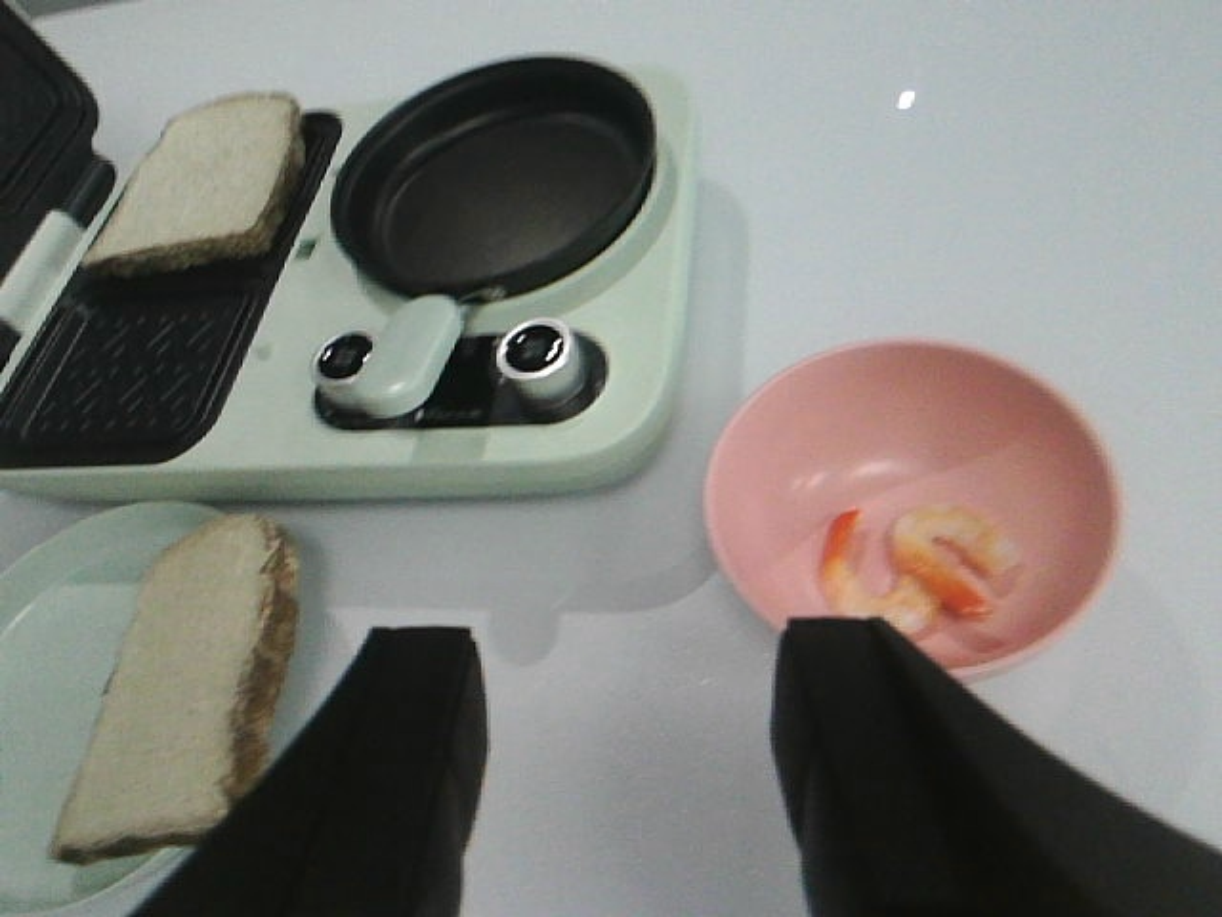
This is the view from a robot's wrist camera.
If the slice at (176, 753) slides left in the image, does the sideways gap between it and the shrimp at (944, 543) get smaller? Answer: no
From the camera's view, a person staring at the slice at (176, 753) hears 'look at the shrimp at (944, 543)'. Which way do they turn, right or left? Answer: right
Rotating the picture 90 degrees counterclockwise, which would sit farther right, the shrimp at (944, 543) or the slice at (176, 753)? Answer: the slice
Suppose a fan blew on the pink bowl at (884, 428) from the side that faces the centre of the picture. Which way would it get pushed, left or right? Answer: right
If you covered the left half of this photo with your hand, would most of the pink bowl at (884, 428) still be visible? Answer: yes
